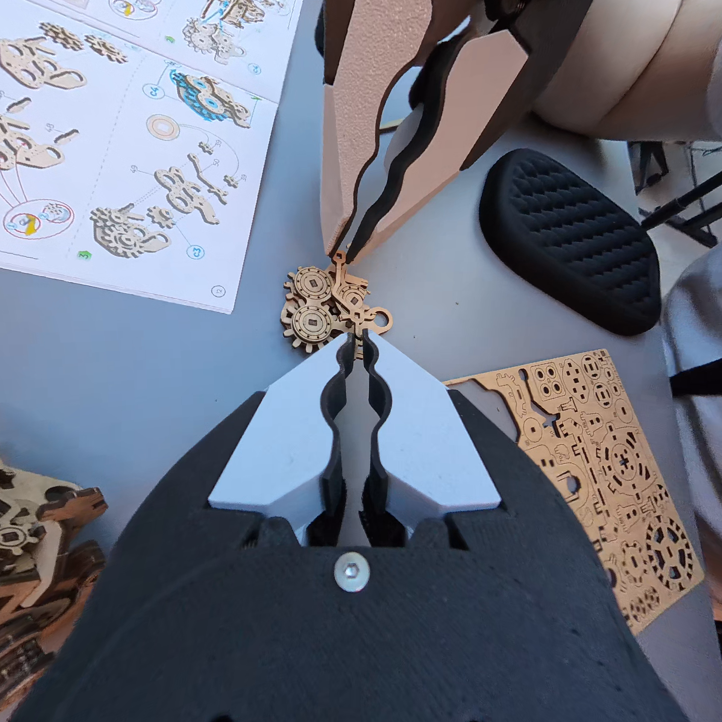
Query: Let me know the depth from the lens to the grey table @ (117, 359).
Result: About 130 mm
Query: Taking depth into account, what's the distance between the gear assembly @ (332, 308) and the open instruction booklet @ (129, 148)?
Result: About 130 mm
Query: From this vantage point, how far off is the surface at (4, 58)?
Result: About 142 mm
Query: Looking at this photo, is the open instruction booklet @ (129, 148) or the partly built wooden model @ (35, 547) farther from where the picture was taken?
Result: The open instruction booklet
